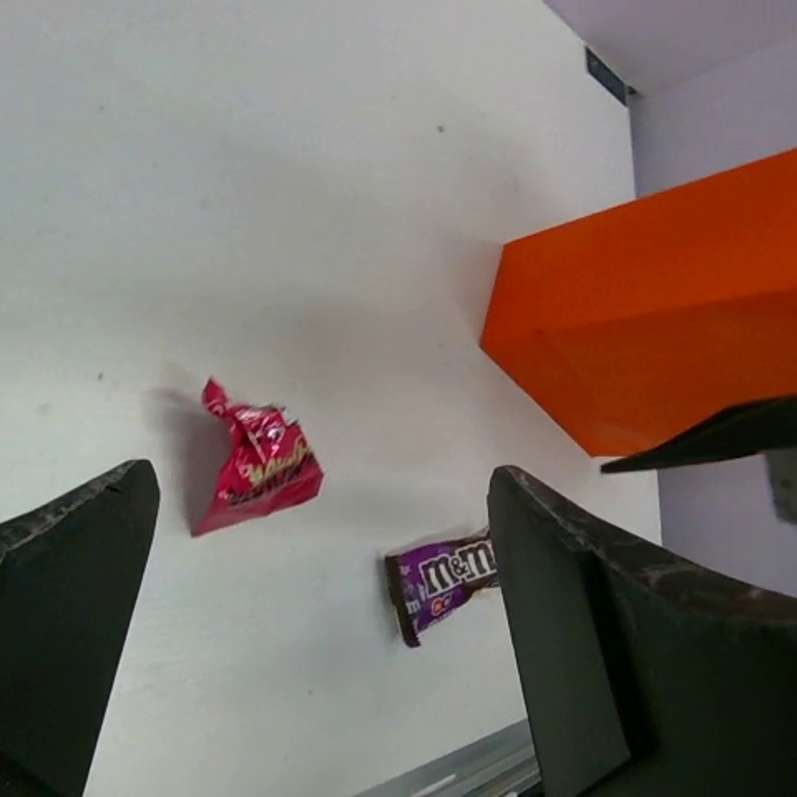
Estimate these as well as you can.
(1) Robot, is the packet at pixel [434, 576] under 16cm from your finger tips? Return a boolean.
Solution: false
(2) Do I correct left or right to get aligned with the chip bag at pixel [273, 472]?
Solution: Left, I think.
